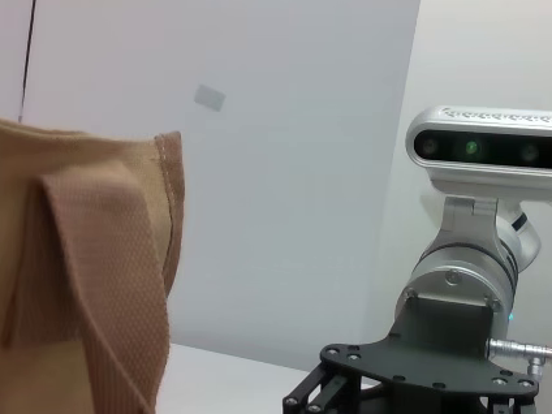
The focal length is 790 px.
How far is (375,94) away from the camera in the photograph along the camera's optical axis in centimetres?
81.5

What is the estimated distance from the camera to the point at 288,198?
843 millimetres

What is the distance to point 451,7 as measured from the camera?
1.50 metres

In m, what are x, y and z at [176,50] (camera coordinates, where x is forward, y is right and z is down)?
(0.844, -0.105, -0.165)

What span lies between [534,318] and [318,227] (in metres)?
0.85

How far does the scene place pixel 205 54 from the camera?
0.84 metres

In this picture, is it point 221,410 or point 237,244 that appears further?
point 237,244

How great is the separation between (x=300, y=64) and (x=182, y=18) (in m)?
0.13

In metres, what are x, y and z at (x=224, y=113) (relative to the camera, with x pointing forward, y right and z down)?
(0.845, -0.054, -0.099)

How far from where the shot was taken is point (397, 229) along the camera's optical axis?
4.668ft

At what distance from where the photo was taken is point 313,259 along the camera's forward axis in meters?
0.84

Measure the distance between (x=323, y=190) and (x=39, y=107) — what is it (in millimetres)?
322

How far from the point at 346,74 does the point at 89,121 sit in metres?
0.28

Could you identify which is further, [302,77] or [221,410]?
[302,77]

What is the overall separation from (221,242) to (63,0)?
304 millimetres

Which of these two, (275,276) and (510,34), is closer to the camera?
(275,276)

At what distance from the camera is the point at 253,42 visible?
831 millimetres

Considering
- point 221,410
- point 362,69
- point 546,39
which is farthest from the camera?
point 546,39

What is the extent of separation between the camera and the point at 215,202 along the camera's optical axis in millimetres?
856

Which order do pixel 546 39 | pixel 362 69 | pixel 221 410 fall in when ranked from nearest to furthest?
1. pixel 221 410
2. pixel 362 69
3. pixel 546 39

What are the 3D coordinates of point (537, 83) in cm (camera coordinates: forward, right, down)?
(149.6, 48.6, -22.9)

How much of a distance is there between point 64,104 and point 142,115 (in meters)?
0.09

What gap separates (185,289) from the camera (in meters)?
0.87
